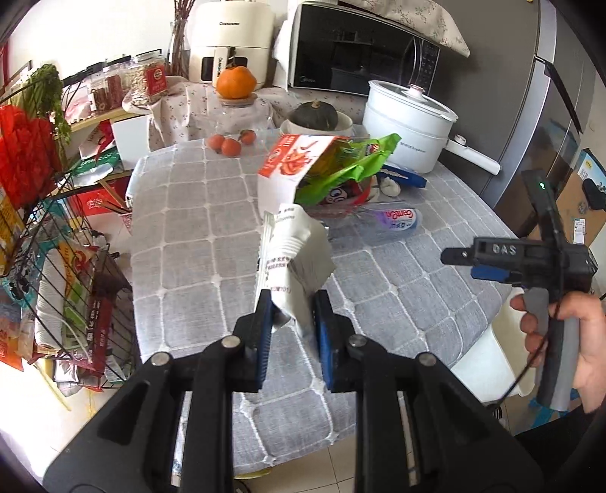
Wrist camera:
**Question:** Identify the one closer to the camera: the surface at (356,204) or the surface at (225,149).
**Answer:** the surface at (356,204)

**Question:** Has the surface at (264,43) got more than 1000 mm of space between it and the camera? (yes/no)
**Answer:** no

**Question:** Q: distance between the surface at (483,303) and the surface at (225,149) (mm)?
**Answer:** 564 mm

